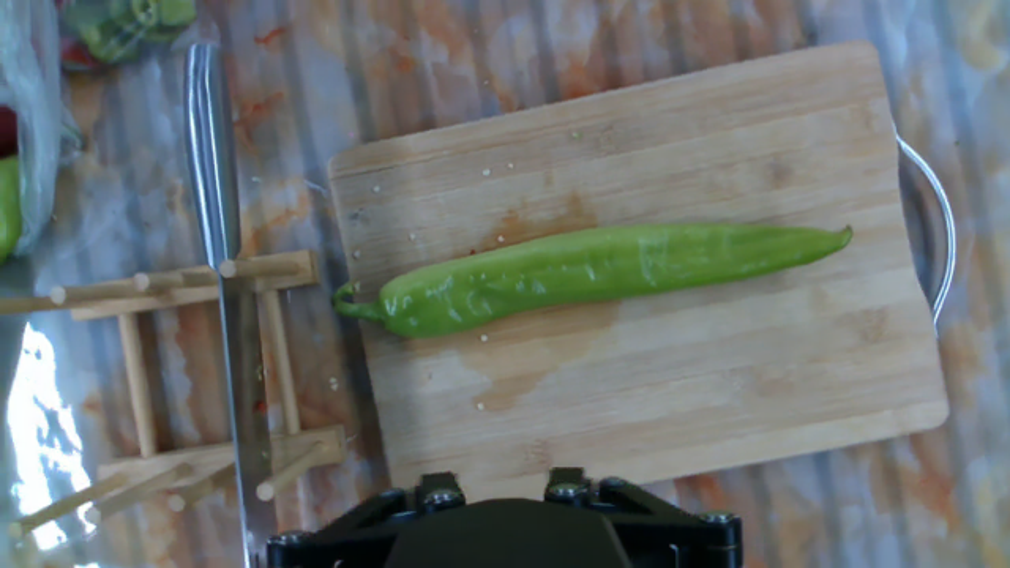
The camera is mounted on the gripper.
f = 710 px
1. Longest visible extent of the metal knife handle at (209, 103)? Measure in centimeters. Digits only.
11.6
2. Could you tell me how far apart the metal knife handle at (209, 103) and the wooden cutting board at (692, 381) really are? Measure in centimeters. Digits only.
31.0
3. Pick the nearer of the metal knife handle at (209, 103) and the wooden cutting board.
metal knife handle
